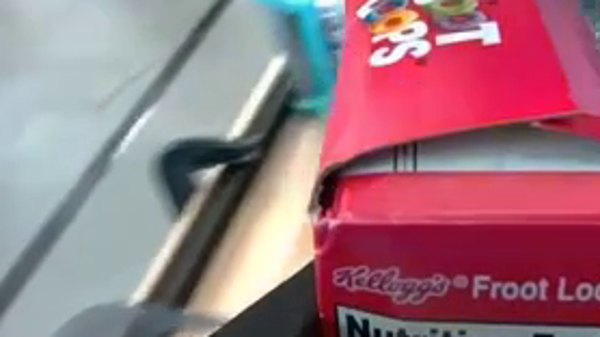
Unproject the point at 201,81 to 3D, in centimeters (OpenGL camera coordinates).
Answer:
(-29.7, 27.4, -225.2)

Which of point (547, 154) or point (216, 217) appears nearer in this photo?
point (547, 154)

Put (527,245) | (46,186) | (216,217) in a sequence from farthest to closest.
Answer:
(46,186) > (216,217) > (527,245)

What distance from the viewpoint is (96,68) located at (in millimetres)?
2462

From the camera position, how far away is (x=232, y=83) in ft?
7.233

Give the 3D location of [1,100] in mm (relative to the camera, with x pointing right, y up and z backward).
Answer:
(-974, 225, -2456)

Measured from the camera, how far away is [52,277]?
1.768m

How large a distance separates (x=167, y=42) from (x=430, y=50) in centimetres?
246.5

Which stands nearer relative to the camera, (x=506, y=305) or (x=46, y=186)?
(x=506, y=305)

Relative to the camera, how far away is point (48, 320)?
5.474 feet

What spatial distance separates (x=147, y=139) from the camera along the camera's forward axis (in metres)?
2.083

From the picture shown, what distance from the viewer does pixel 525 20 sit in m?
0.086

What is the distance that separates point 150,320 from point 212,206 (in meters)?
0.152

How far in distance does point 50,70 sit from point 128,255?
103.6cm

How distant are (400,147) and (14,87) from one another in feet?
8.576

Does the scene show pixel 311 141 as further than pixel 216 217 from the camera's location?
Yes

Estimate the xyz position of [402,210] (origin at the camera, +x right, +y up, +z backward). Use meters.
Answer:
(0.011, -0.004, -0.073)

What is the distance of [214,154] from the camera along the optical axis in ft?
1.704

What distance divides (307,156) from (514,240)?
0.467 m

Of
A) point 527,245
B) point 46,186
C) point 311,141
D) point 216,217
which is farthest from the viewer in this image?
point 46,186

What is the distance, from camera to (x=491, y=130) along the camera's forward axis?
0.079 m

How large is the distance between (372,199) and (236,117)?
2.009 m

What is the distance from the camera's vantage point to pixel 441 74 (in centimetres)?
8.1
